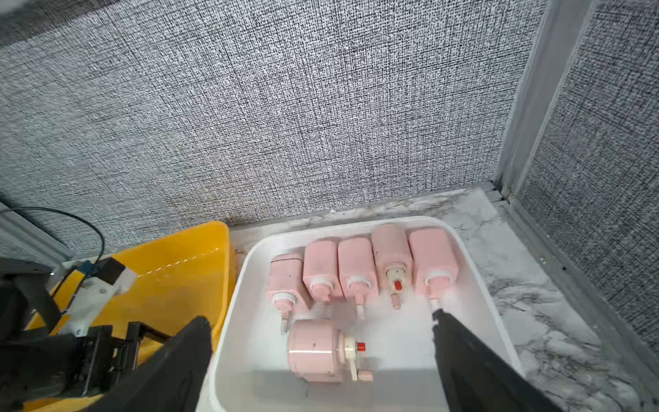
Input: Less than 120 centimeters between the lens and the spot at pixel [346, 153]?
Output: yes
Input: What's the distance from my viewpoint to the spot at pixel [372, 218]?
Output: 50.8 centimeters
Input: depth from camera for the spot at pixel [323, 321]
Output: 29.4 centimeters
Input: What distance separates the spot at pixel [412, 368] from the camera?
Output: 30.6 centimeters
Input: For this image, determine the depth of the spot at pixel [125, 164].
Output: 52.7 centimeters
